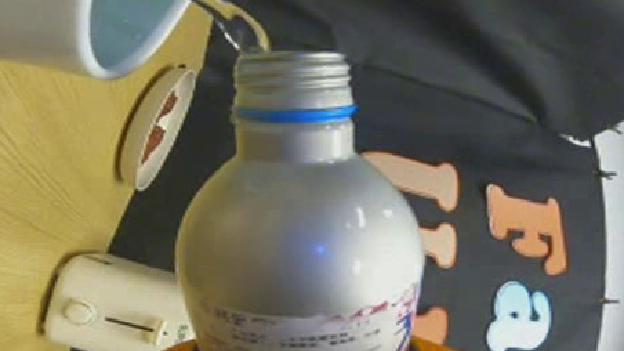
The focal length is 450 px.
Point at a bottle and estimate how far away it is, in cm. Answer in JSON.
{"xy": [297, 236], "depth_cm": 9.3}
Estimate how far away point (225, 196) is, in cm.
10.1
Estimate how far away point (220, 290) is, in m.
0.098
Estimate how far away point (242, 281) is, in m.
0.095
